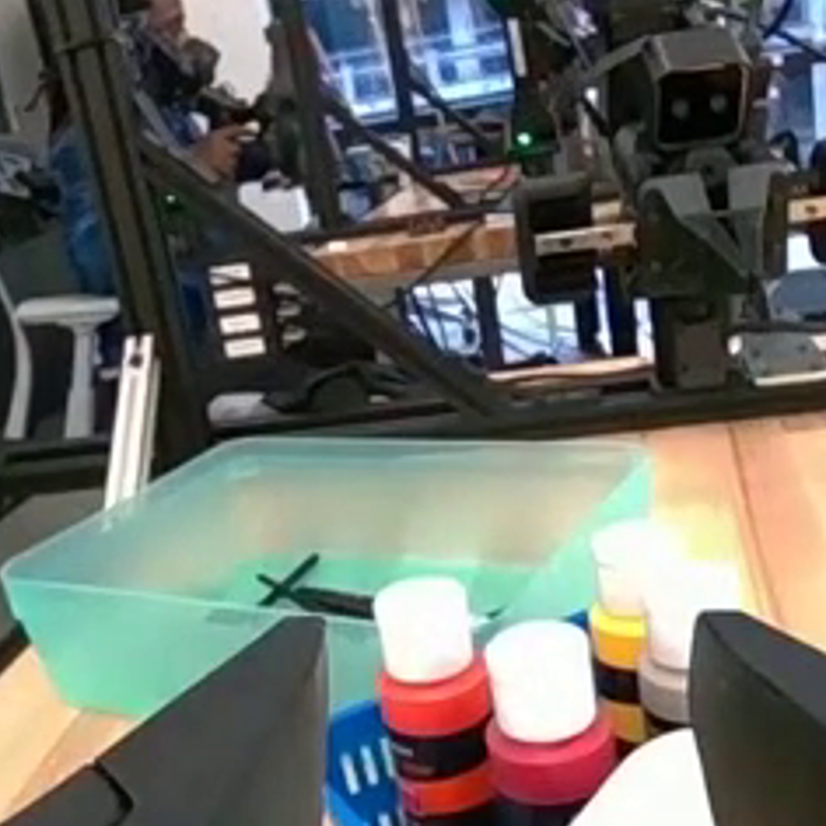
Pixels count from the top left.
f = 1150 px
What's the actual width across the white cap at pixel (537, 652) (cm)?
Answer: 3 cm
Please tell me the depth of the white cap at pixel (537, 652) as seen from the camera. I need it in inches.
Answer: 12 in
